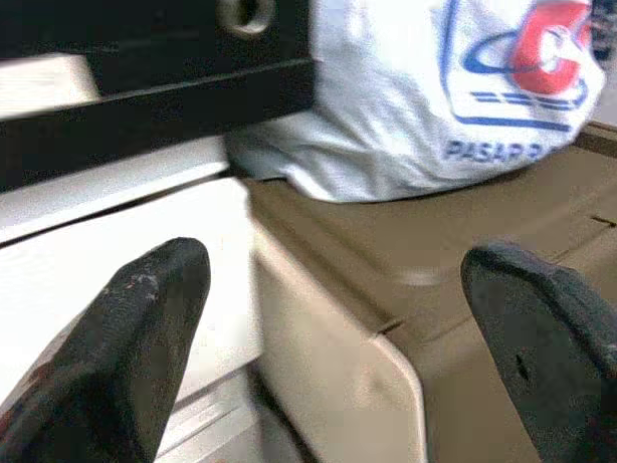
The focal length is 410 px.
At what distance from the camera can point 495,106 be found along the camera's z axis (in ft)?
0.945

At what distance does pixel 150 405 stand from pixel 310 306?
16.9 centimetres

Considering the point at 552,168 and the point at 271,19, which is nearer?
the point at 271,19

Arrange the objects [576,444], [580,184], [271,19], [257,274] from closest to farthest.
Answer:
[576,444], [271,19], [257,274], [580,184]

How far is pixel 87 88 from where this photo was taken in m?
0.174

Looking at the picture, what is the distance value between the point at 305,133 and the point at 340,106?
3.0 cm

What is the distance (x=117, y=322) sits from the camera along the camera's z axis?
2.41 inches

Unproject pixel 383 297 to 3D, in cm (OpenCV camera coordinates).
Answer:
(3.9, 3.5, 21.4)

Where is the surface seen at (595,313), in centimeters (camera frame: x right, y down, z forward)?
(4.5, 1.3, 6.3)

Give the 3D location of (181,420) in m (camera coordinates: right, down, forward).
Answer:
(-0.125, 0.186, 0.400)

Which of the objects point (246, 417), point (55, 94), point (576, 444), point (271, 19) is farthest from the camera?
point (246, 417)

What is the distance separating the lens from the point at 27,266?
19.5cm

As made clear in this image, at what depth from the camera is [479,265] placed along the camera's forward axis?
0.092m

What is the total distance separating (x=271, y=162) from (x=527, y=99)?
19.1 cm

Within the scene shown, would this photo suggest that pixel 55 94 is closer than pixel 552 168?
Yes

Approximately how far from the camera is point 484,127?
0.290m

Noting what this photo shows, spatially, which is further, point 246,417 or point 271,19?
point 246,417

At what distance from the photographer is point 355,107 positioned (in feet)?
0.856

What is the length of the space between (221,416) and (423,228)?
296 mm

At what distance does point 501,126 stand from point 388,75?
0.101 metres

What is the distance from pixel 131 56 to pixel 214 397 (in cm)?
33.9

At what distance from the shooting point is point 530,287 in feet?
0.238

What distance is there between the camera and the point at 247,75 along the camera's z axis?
214 millimetres
